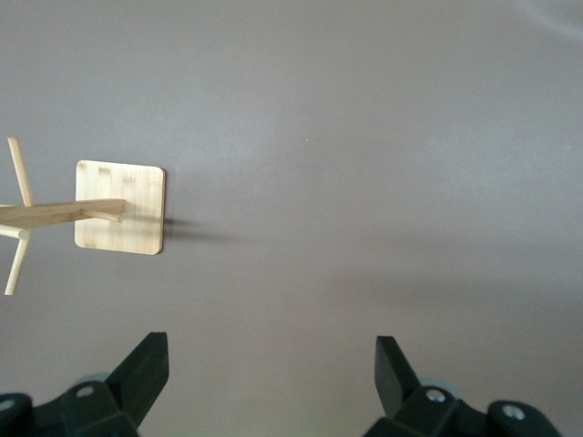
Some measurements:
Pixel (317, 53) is 0 mm above the tabletop.
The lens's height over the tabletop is 637 mm.
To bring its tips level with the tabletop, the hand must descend 480 mm.
